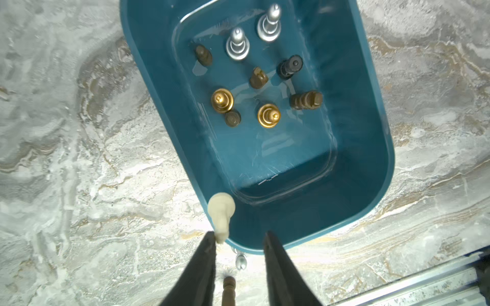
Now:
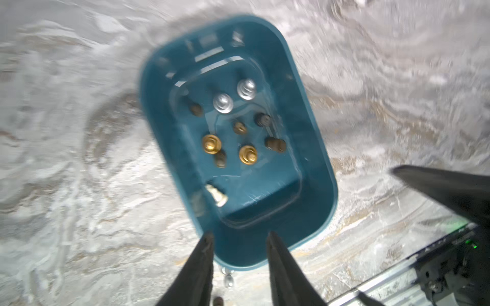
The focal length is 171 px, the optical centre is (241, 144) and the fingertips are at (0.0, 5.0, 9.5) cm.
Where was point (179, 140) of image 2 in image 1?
[180, 93]
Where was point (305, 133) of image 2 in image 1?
[350, 89]
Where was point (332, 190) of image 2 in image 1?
[385, 166]
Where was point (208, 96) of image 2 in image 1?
[218, 36]
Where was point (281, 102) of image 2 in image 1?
[315, 44]
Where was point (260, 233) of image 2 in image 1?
[279, 211]
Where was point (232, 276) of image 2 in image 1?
[245, 257]
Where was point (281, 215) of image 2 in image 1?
[308, 192]
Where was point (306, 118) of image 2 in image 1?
[358, 67]
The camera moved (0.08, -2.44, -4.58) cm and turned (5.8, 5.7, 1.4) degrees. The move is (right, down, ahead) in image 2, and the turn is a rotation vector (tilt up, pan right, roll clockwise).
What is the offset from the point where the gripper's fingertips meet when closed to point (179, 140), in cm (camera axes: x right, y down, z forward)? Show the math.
Match in image 1: (180, 93)
Lens distortion: small, but non-square pixels can throw off triangulation
Estimated depth ≈ 22.4 cm
Right of the camera = (x − centre x) × depth ÷ focal length = (179 − 241) × 22.4 ÷ 171 = -8.1 cm
Down from the camera = (y − centre y) × depth ÷ focal length = (140 − 144) × 22.4 ÷ 171 = -0.5 cm
Offset = (right, down, depth) − fingertips = (-8.1, -0.5, 22.4) − (0.0, 5.0, 9.5) = (-8.1, -5.5, 12.9) cm
Between the fingers? no
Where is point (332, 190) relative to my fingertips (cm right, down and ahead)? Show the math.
Match in image 1: (385, 166)
Lens distortion: small
Corrected for the turn = (385, 166) rotated by (-5.8, -5.7, -1.4) degrees = (361, 178)
Parallax in x = 361 − 332 = 29 px
Pixels from centre = 361 − 241 = 120 px
Depth = (focal length × move right − pixels from centre × move ahead) ÷ parallax = (171 × 0.08 − 120 × (-4.58)) ÷ 29 = (13.68 − (-549.6)) ÷ 29 = 563.28 ÷ 29 = 19.4 cm
Right of the camera ≈ 10.3 cm
Down from the camera ≈ 4.8 cm
Offset = (right, down, depth) − fingertips = (10.3, 4.8, 19.4) − (0.0, 5.0, 9.5) = (10.3, -0.2, 9.9) cm
Between the fingers? no
